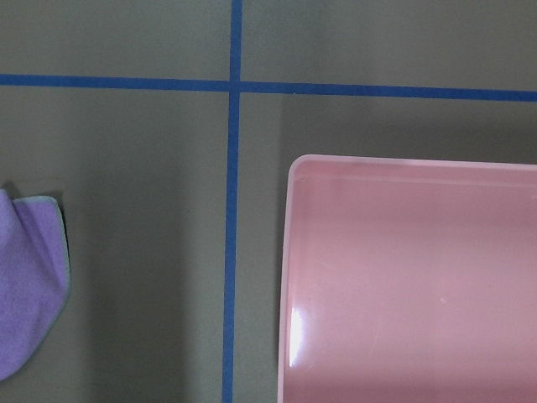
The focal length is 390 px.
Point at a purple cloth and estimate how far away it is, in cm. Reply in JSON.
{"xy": [34, 262], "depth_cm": 33.9}
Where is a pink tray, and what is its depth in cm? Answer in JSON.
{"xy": [409, 276], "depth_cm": 36.9}
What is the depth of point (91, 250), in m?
0.362
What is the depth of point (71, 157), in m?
0.358
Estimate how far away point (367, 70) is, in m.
0.364
